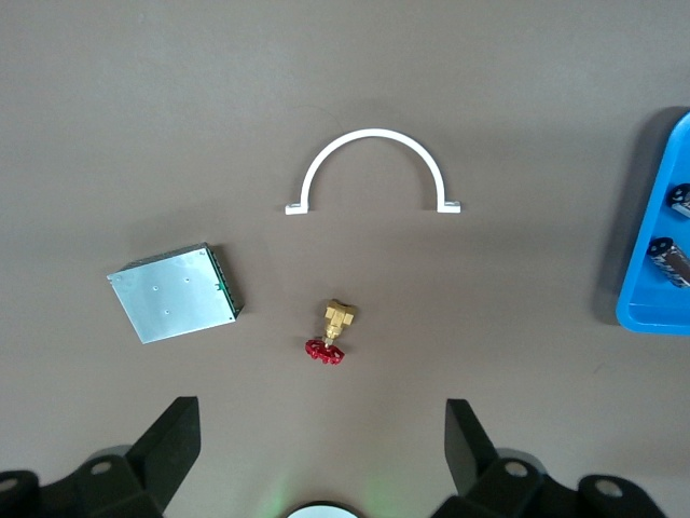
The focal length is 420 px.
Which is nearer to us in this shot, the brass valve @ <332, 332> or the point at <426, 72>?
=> The point at <426, 72>, I think.
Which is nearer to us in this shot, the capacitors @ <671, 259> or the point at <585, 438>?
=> The capacitors @ <671, 259>, I think.
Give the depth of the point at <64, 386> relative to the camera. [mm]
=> 601 millimeters from the camera.
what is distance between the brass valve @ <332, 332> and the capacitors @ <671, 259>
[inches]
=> Approximately 16 inches.
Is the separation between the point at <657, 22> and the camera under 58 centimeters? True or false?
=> true
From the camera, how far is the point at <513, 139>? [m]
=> Its depth is about 0.46 meters.
